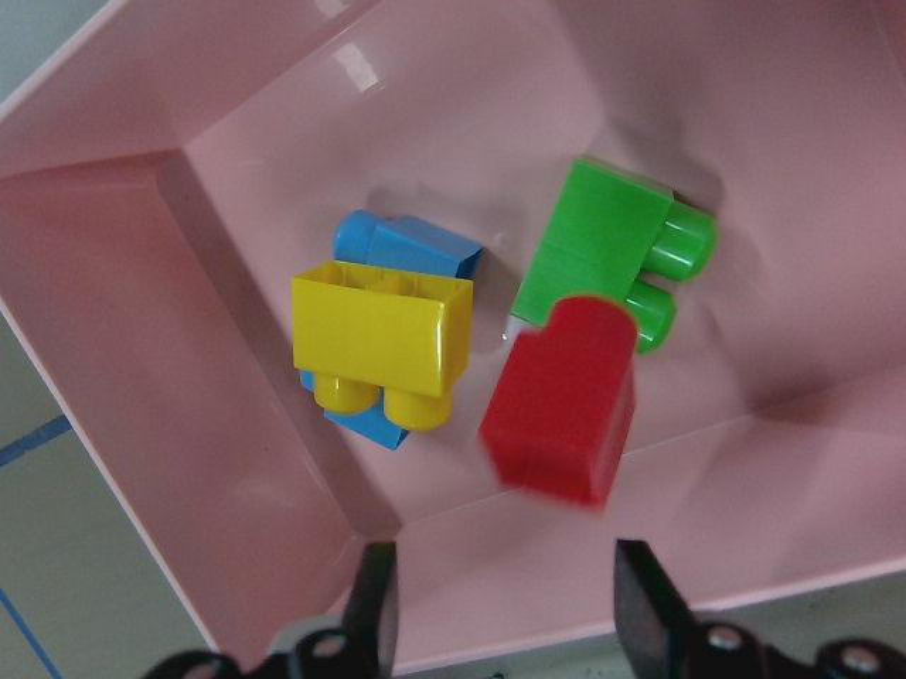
The distance separating the red block @ (x=555, y=425) from the fingertips is 2 inches.
The lateral and vertical move bringing the gripper in line with the yellow block @ (x=373, y=326) is 2 inches to the left and 2 inches up.
The depth at the yellow block @ (x=373, y=326) is 9 inches.
